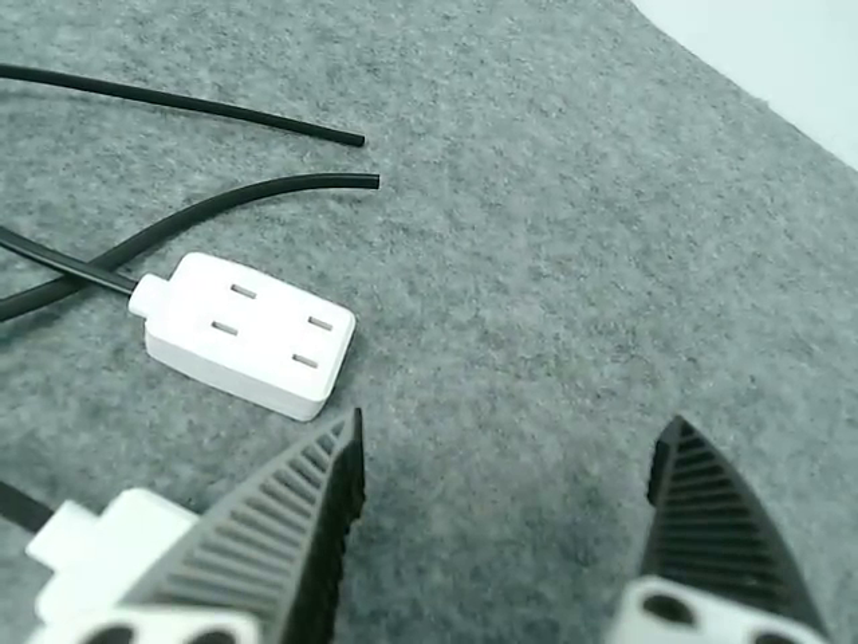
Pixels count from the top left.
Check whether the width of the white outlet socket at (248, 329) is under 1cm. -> Nope.
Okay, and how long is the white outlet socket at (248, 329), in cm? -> My estimate is 5.6cm.
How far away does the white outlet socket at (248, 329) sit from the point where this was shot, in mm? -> Close to 157mm.
